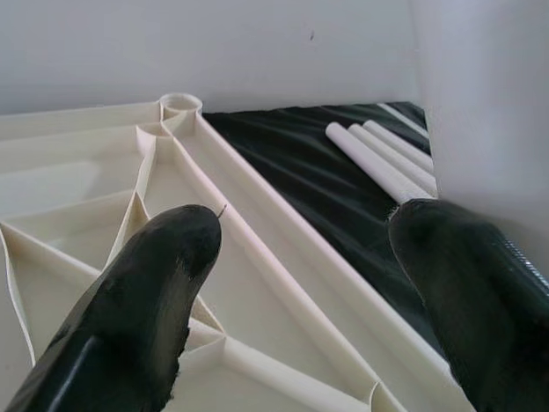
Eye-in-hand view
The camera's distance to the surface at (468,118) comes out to 8.3 cm.
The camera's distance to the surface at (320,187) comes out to 43.7 cm.
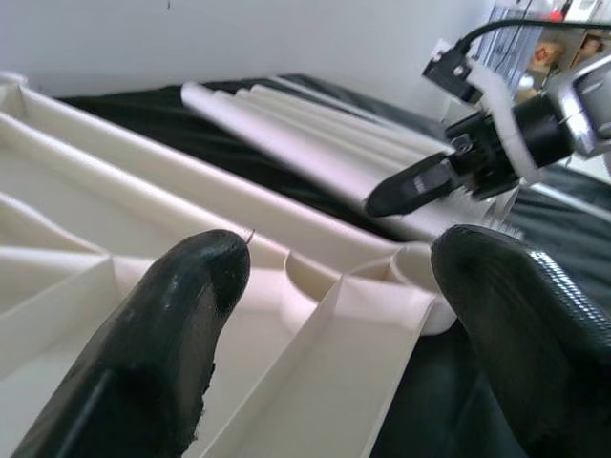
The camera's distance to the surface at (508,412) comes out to 7.3 cm.
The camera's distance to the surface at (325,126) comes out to 50.5 cm.
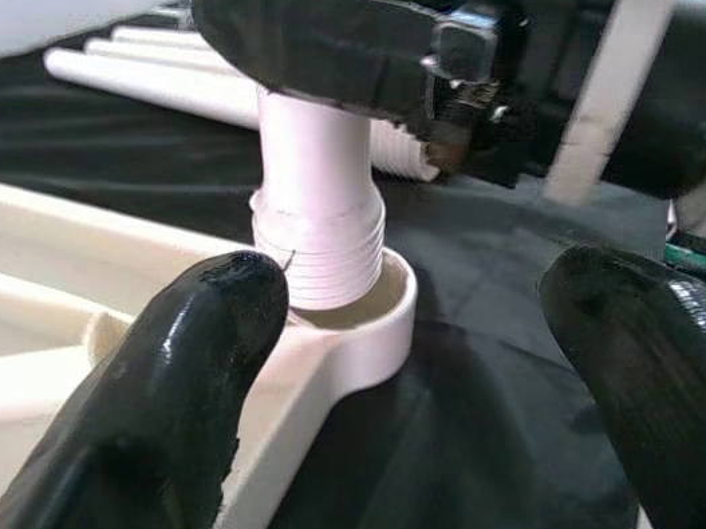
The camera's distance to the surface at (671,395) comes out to 6.5 cm.
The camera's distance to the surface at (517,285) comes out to 27.0 cm.
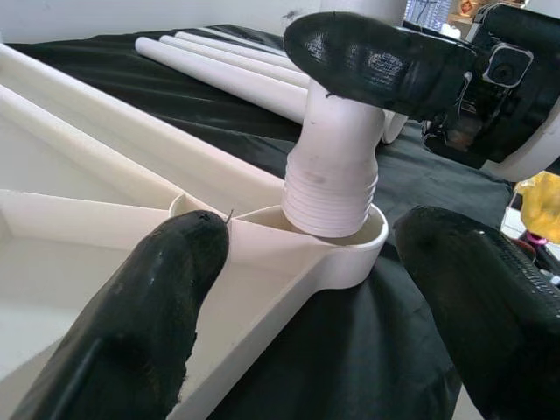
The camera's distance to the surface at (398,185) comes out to 32.3 cm.
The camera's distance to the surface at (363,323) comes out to 18.6 cm.
